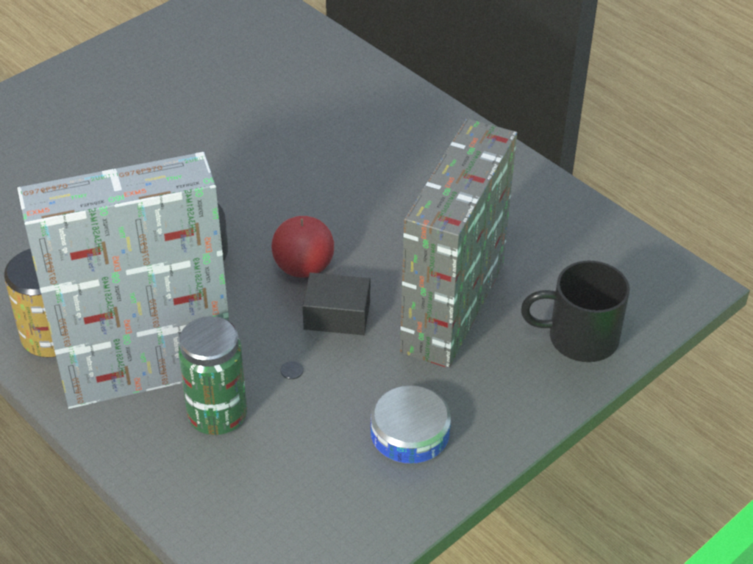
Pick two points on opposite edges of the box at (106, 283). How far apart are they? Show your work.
Real size ~ 18.4 cm
Edge pixels: (43, 298), (222, 257)
Size in pixels = sqrt((222 - 43)**2 + (298 - 257)**2) = 184 px
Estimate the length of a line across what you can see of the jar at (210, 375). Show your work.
Real size ~ 6.3 cm
Edge pixels: (181, 378), (243, 372)
Size in pixels = sqrt((243 - 181)**2 + (378 - 372)**2) = 62 px
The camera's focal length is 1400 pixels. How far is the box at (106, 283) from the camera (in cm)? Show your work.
Distance from the camera = focal length * real size / size in pixels = 1400 * 18.4 / 184 = 140.0 cm
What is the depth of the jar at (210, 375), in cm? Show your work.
Distance from the camera = focal length * real size / size in pixels = 1400 * 6.3 / 62 = 142.3 cm
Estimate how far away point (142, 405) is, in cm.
152.6
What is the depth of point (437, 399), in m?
1.490
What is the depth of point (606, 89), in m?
3.092
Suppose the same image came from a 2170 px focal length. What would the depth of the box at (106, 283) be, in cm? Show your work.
Distance from the camera = focal length * real size / size in pixels = 2170 * 18.4 / 184 = 217.0 cm
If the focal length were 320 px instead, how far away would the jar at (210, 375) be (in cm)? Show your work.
Distance from the camera = focal length * real size / size in pixels = 320 * 6.3 / 62 = 32.5 cm
